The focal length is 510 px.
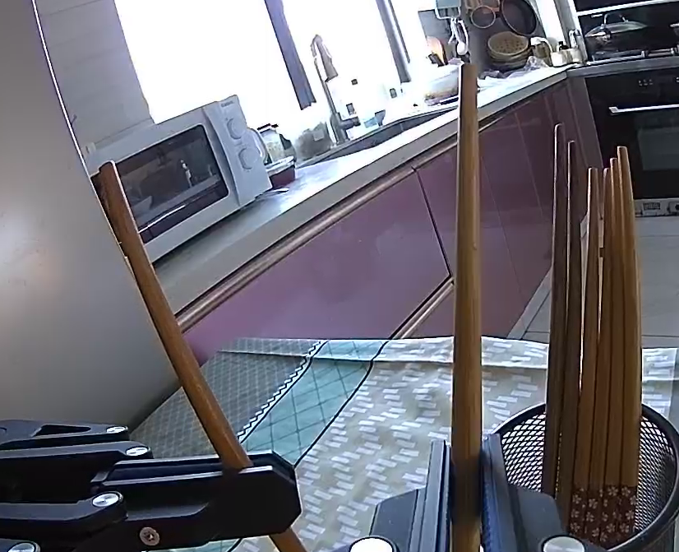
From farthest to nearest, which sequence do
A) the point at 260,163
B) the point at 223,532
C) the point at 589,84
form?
the point at 589,84 > the point at 260,163 > the point at 223,532

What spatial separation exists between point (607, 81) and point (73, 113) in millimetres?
2100

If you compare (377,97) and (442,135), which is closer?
(442,135)

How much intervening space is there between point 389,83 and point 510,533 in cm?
240.5

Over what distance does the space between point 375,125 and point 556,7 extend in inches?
58.74

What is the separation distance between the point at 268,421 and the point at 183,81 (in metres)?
1.378

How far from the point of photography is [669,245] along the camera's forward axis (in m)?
1.801

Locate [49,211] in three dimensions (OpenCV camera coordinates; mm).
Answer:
(-355, -85, 536)

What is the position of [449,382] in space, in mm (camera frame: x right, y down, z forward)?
(88, 86, 395)

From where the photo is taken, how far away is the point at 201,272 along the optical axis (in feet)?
2.594

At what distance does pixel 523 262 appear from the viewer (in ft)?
5.414

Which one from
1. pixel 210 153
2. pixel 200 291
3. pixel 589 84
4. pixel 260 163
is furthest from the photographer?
pixel 589 84

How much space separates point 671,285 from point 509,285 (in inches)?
25.91

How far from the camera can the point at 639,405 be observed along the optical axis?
0.555 ft

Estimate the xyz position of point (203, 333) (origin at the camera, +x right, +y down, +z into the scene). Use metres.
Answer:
(-0.216, 0.085, 0.773)

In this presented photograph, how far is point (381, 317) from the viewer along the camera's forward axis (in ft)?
3.590

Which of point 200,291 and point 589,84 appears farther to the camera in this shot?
point 589,84

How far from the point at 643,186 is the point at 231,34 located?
1929mm

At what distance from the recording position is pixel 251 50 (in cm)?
170.7

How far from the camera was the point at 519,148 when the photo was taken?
1683 millimetres

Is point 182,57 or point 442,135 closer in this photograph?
point 442,135

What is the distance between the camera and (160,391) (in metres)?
0.627

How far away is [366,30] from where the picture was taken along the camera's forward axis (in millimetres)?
2187
